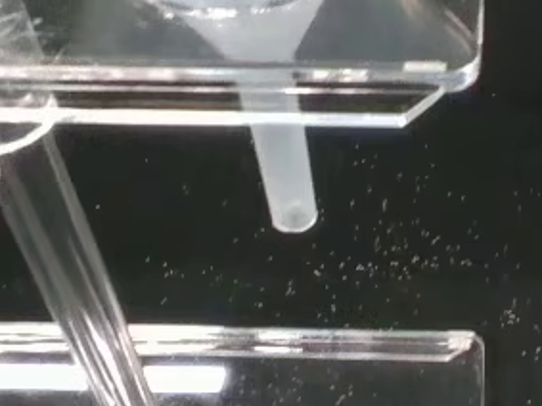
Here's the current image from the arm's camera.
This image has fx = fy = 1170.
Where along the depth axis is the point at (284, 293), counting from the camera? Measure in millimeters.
Approximately 397 millimeters.

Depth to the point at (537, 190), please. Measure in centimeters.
Roughly 41.5 centimeters.

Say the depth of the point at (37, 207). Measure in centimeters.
It's about 26.5 centimeters away.

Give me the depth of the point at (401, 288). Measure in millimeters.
Approximately 392 millimeters.

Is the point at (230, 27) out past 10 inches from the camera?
No

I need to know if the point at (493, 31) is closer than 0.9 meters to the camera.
Yes

